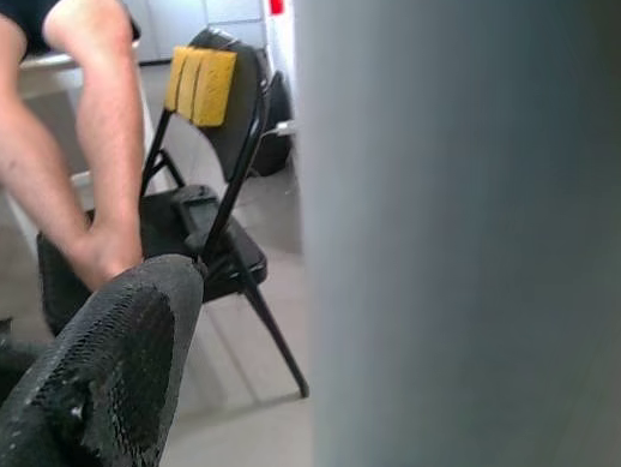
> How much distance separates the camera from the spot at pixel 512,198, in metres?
0.073m
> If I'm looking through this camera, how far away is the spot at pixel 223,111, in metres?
0.790m
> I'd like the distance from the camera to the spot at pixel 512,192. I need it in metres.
0.073m
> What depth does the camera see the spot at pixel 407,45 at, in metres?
0.073m
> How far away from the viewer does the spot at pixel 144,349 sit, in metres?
0.073m
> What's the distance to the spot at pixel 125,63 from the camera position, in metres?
0.807m
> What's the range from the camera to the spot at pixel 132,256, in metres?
0.788m
